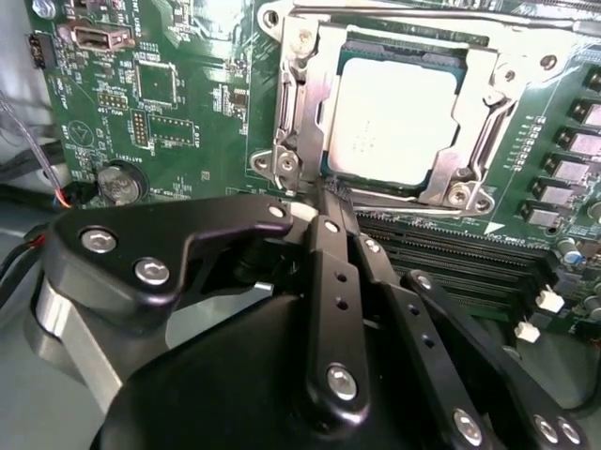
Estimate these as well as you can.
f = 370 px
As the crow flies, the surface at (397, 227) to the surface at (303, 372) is 111 mm.
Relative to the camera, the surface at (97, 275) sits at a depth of 68 mm.
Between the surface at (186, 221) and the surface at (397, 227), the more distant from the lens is the surface at (397, 227).
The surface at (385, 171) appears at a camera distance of 144 mm.
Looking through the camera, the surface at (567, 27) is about 115 mm away.
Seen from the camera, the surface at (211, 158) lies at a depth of 163 mm.
